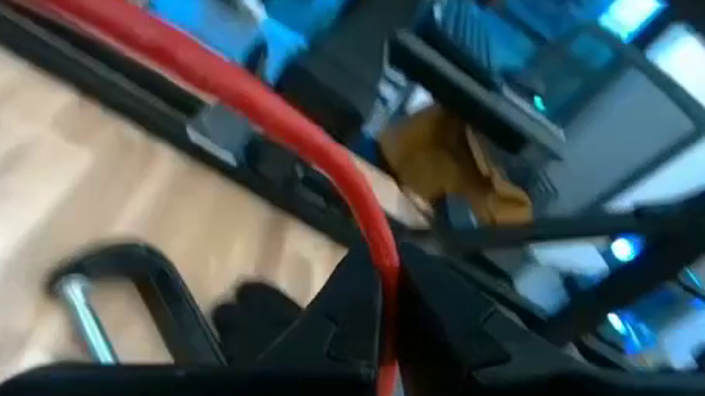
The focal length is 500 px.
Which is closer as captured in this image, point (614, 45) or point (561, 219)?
point (561, 219)

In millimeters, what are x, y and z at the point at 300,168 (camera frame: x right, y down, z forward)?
(-52, -29, 492)

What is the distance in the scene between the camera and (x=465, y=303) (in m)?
0.075

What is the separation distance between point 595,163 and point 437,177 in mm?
365

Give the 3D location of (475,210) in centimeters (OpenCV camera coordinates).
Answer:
(29.6, 2.9, 123.2)

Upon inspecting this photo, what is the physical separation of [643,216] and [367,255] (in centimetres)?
46.2

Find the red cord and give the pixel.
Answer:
(215, 79)

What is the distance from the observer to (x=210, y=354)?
0.314 metres

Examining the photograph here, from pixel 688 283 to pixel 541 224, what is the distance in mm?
2557

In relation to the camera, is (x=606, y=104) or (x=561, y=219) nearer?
(x=561, y=219)

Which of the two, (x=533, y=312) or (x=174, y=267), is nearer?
(x=174, y=267)

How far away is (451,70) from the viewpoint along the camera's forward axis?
79.6 cm

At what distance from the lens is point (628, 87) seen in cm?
121.9

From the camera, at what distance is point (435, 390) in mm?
71

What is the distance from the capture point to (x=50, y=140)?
36.9 cm

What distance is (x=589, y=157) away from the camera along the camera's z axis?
1.206 m

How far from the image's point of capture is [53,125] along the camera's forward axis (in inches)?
15.02

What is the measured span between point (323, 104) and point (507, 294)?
332 millimetres
